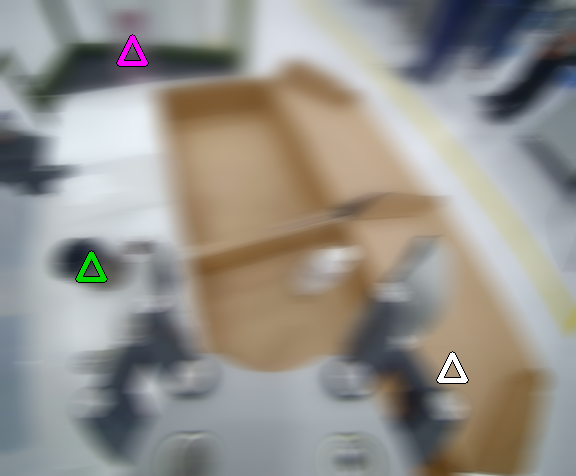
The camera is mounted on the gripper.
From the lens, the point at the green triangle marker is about 234 millimeters away.
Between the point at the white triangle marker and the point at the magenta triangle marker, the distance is 1122 millimeters.
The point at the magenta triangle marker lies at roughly 665 millimeters from the camera.
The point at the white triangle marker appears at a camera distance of 259 millimeters.
